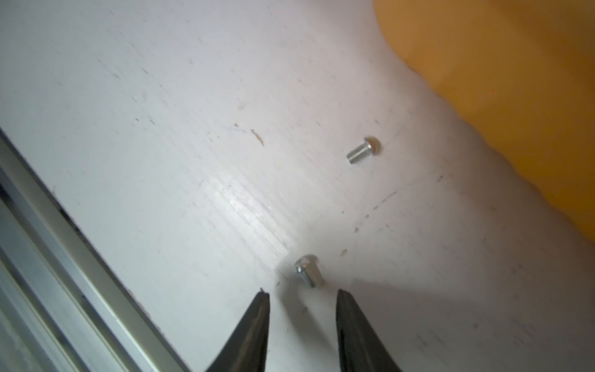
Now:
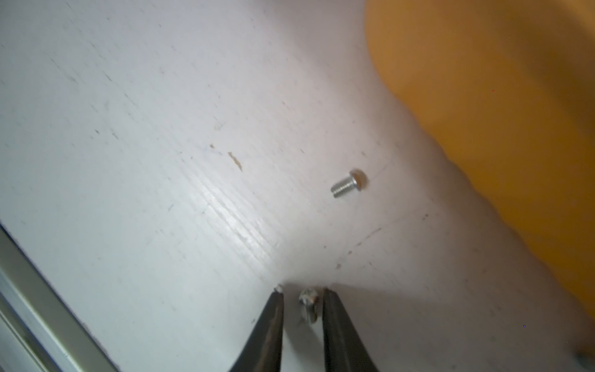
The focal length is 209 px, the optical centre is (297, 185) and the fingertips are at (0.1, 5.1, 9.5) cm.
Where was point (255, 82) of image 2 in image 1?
[274, 64]
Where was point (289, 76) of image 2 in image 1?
[305, 55]
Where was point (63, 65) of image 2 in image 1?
[108, 64]
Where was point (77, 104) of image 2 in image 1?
[120, 96]
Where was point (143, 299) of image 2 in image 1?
[178, 266]
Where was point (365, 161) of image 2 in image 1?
[378, 128]
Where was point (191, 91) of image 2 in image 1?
[216, 77]
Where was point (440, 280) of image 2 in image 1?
[457, 240]
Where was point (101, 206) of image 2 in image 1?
[141, 185]
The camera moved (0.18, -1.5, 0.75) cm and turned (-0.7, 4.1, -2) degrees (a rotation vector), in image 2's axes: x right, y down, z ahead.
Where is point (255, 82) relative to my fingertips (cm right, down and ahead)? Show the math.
In image 1: (274, 64)
Lens distortion: small
Without the rotation = (274, 64) rotated by (0.7, -4.1, 2) degrees = (263, 58)
Disparity in y = 58 − 82 = -24 px
Pixels from centre = 58 − 185 = -127 px
Depth = (focal length × move down − pixels from centre × move ahead) ÷ disparity = (209 × (-1.5) − (-127) × 0.75) ÷ (-24) = (-313.5 − (-95.25)) ÷ (-24) = -218.25 ÷ (-24) = 9.1 cm
Right of the camera ≈ -1.8 cm
Down from the camera ≈ -4.2 cm
From the fingertips = (right, down, depth) − fingertips = (-1.8, -4.2, 9.1) − (0.1, 5.1, 9.5) = (-1.9, -9.3, -0.4) cm
Between the fingers? no
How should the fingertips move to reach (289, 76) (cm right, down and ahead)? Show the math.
In image 1: (305, 55)
Lens distortion: small
Without the rotation = (305, 55) rotated by (0.7, -4.1, 2) degrees = (295, 52)
Disparity in y = 52 − 76 = -24 px
Pixels from centre = 52 − 185 = -133 px
Depth = (focal length × move down − pixels from centre × move ahead) ÷ disparity = (209 × (-1.5) − (-133) × 0.75) ÷ (-24) = (-313.5 − (-99.75)) ÷ (-24) = -213.75 ÷ (-24) = 8.9 cm
Right of the camera ≈ -0.4 cm
Down from the camera ≈ -4.3 cm
From the fingertips = (right, down, depth) − fingertips = (-0.4, -4.3, 8.9) − (0.1, 5.1, 9.5) = (-0.5, -9.4, -0.6) cm
Between the fingers? no
